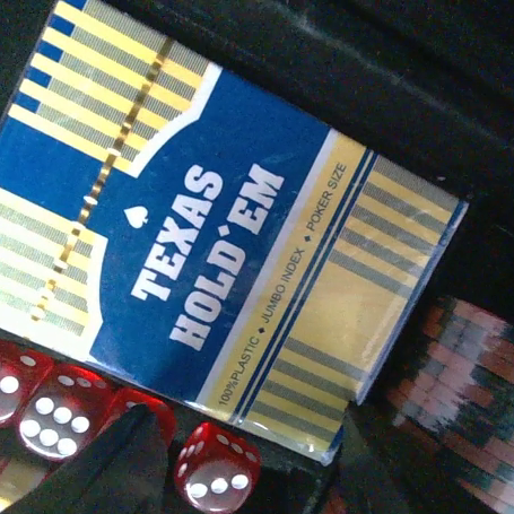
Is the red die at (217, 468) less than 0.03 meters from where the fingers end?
Yep

